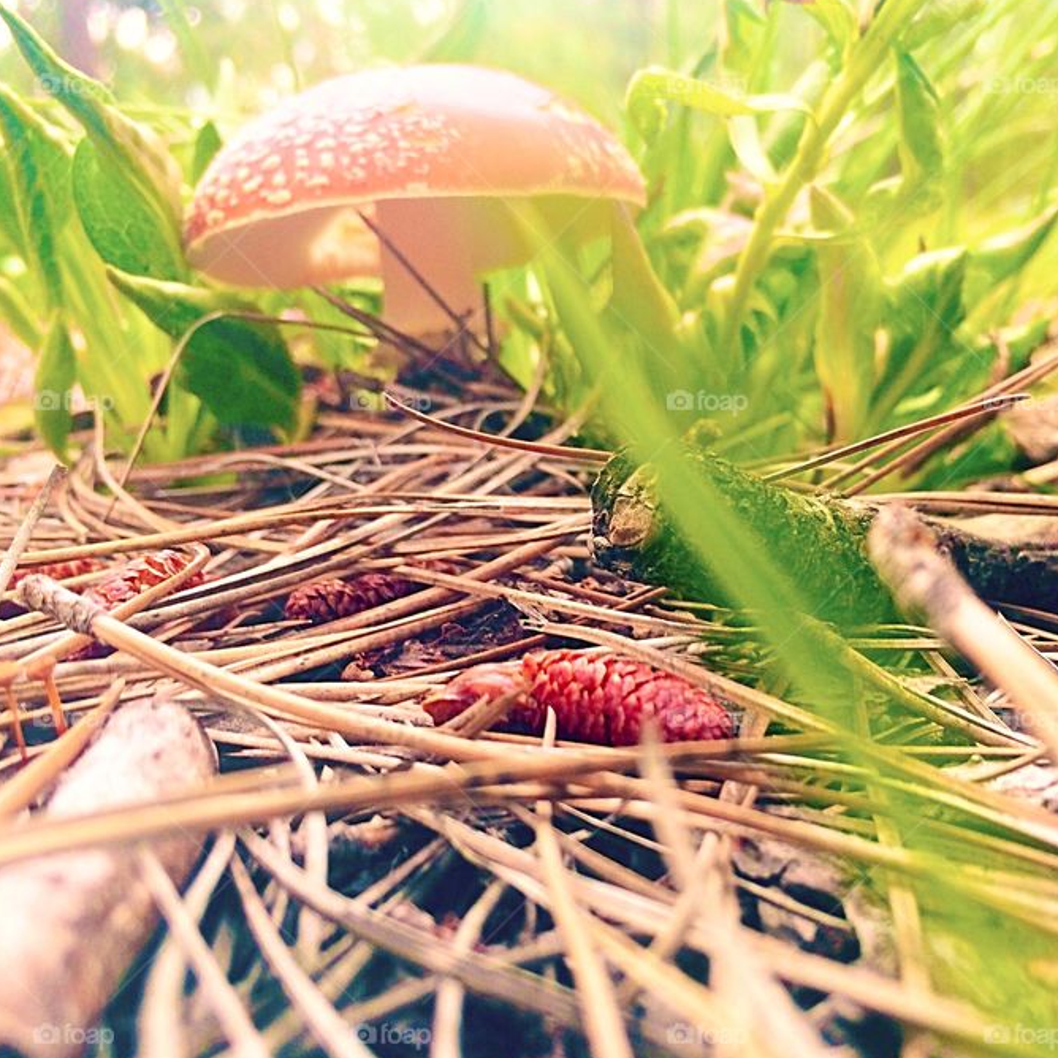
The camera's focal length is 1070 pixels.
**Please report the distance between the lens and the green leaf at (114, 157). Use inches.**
~7.1 inches

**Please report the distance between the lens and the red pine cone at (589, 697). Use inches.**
~4.6 inches

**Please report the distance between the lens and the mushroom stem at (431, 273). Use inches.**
~8.2 inches

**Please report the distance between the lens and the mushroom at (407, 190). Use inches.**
~6.4 inches

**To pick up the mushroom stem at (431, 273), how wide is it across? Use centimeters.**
~1.9 centimeters

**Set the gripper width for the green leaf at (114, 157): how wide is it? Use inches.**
~0.6 inches

